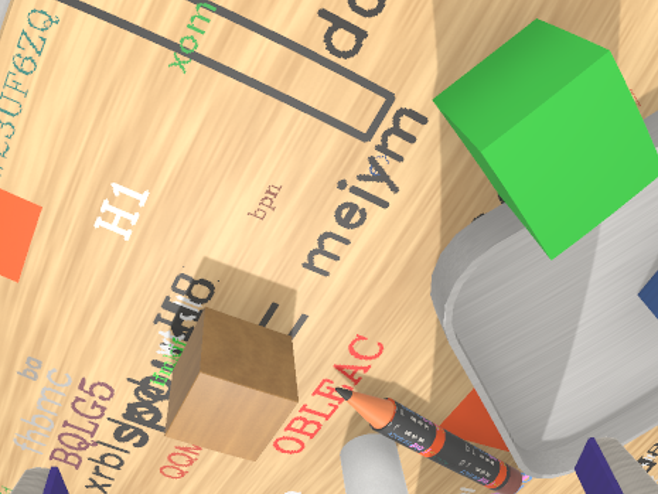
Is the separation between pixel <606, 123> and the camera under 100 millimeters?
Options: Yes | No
No
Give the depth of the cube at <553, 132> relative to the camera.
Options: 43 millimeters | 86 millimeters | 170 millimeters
170 millimeters
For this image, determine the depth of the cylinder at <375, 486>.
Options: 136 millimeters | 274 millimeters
274 millimeters
